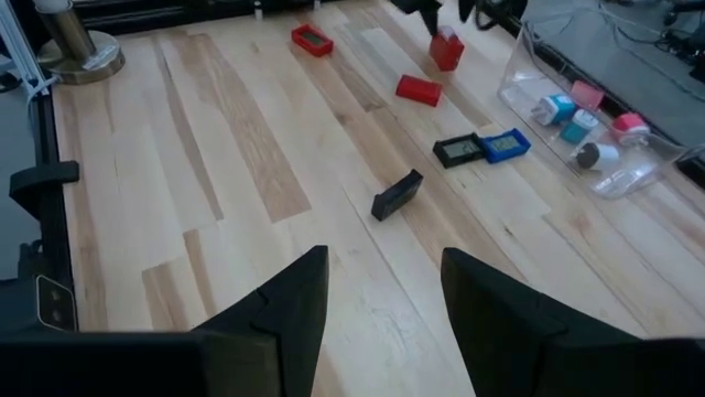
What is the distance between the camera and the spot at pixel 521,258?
Measured from the camera, the spot at pixel 521,258 is 0.390 m away.

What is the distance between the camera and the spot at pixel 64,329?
Measured from the camera, the spot at pixel 64,329 is 0.285 m away.

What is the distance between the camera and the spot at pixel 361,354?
Measured from the camera, the spot at pixel 361,354 is 0.317 m away.

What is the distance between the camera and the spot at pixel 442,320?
Measured from the camera, the spot at pixel 442,320 is 0.342 m away.

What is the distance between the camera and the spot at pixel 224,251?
Measured from the camera, the spot at pixel 224,251 is 0.358 m away.

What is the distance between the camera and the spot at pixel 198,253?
Measured from the camera, the spot at pixel 198,253 is 0.354 m away.

